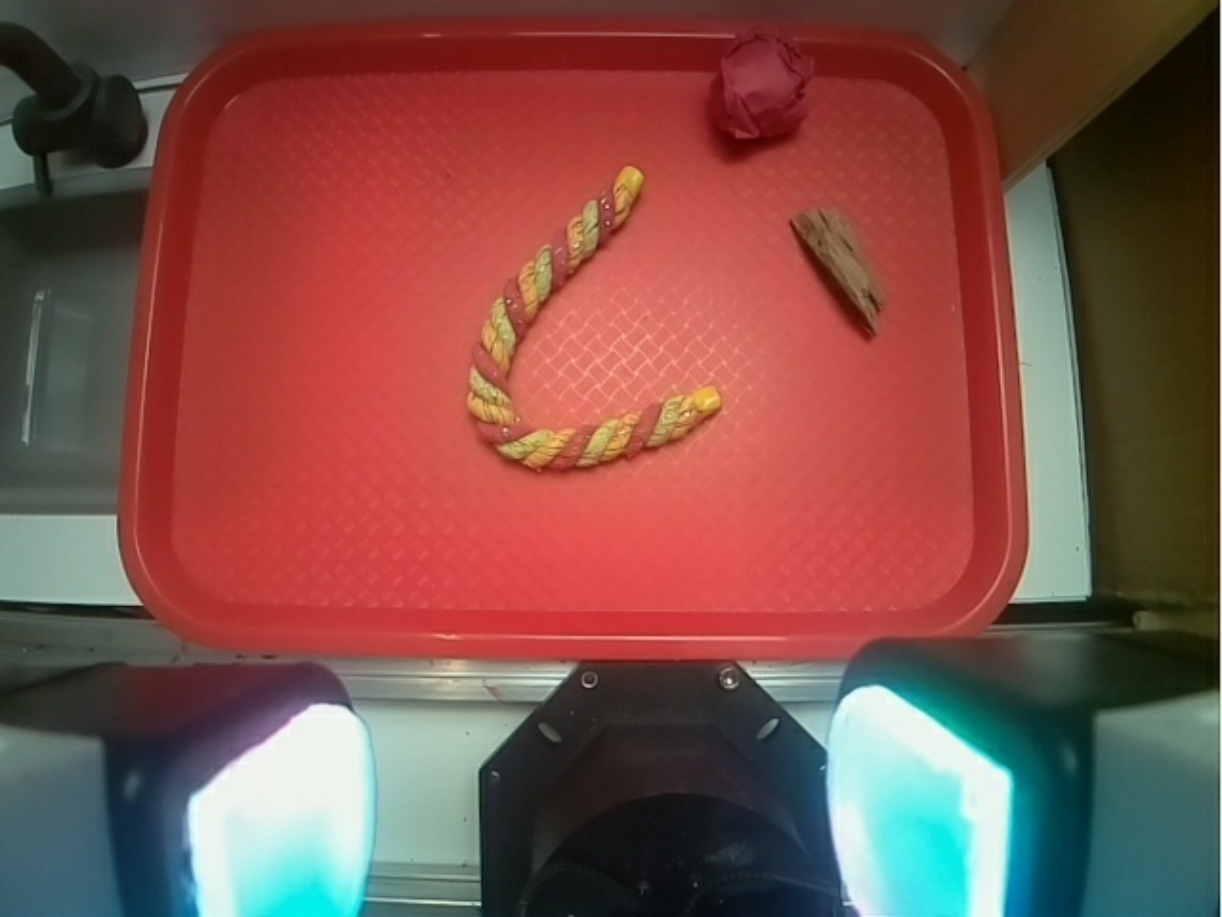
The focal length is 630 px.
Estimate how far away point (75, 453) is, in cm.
30.0
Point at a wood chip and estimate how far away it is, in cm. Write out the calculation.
Position in the image: (825, 230)
Edge pixels: (809, 210), (881, 306)
Apparent size = √((881 - 809)² + (306 - 210)²) = 120 px
Physical size ≈ 5.7 cm
Depth = focal length · physical size / apparent size = 630 · 5.7 / 120 = 29.9 cm
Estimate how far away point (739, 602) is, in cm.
28.8
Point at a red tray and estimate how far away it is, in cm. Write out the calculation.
Position in the image: (358, 180)
Edge pixels: (136, 335), (1012, 343)
Apparent size = √((1012 - 136)² + (343 - 335)²) = 876 px
Physical size ≈ 41.7 cm
Depth = focal length · physical size / apparent size = 630 · 41.7 / 876 = 30.0 cm
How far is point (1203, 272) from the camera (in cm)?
22.1
